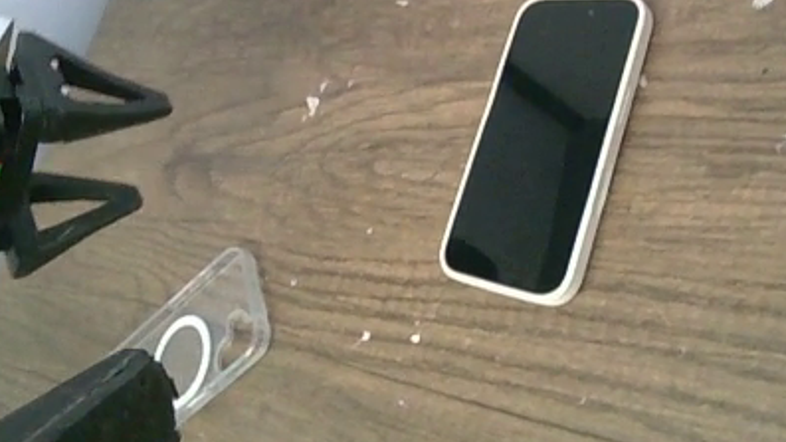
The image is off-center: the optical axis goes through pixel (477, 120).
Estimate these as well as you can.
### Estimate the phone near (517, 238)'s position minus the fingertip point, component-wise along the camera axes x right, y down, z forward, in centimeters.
(1.7, 1.9, 25.7)

